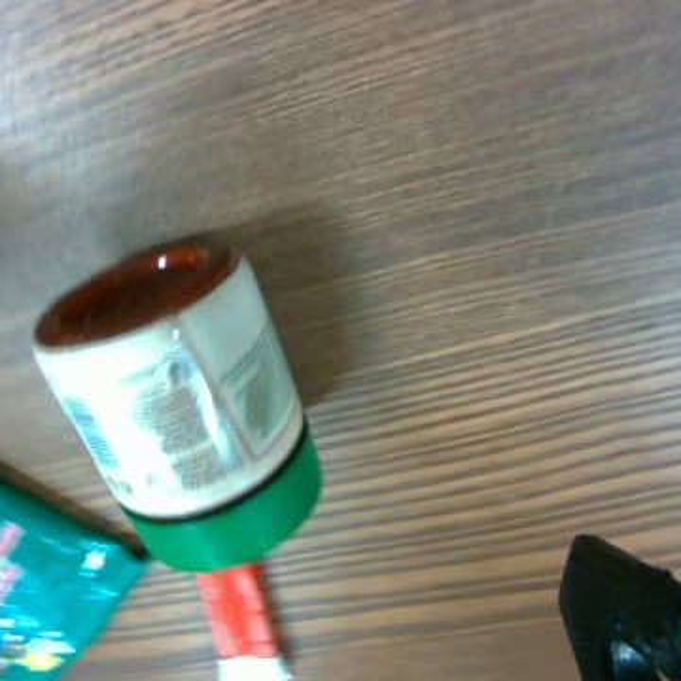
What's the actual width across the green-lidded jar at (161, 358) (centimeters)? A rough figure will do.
6 centimeters.
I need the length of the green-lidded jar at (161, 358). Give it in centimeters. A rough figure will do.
10 centimeters.
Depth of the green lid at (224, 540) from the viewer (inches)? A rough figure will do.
7 inches.
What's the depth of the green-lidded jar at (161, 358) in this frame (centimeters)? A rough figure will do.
15 centimeters.
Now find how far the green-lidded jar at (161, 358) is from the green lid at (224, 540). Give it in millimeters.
58 millimeters.
